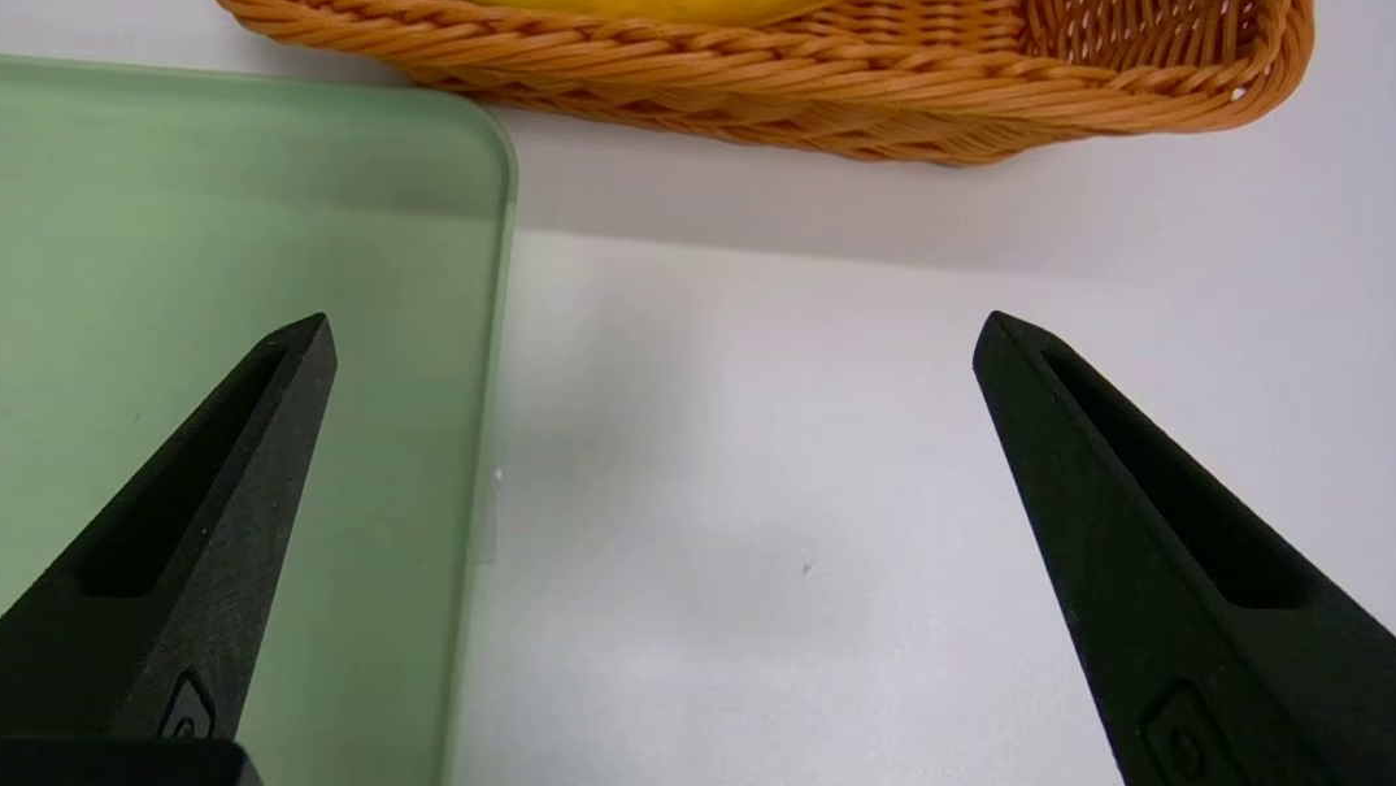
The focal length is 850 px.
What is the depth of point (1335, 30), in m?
0.324
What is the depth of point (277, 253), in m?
0.288
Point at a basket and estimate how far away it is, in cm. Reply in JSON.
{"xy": [1100, 18], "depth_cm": 27.5}
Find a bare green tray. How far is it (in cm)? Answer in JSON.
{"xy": [125, 213], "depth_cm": 29.1}
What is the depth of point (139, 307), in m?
0.282
